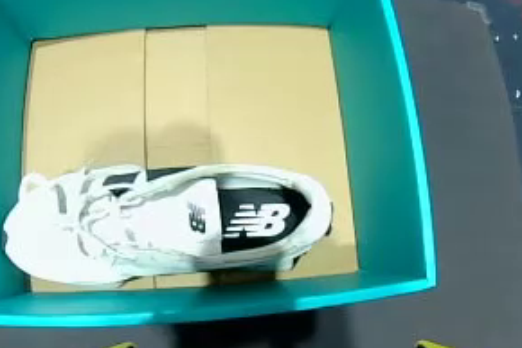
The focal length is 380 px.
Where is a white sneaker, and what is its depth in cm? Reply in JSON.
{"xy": [170, 222], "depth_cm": 27.1}
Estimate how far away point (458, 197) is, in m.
0.438
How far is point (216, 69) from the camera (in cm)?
38.7
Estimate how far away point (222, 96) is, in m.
0.387
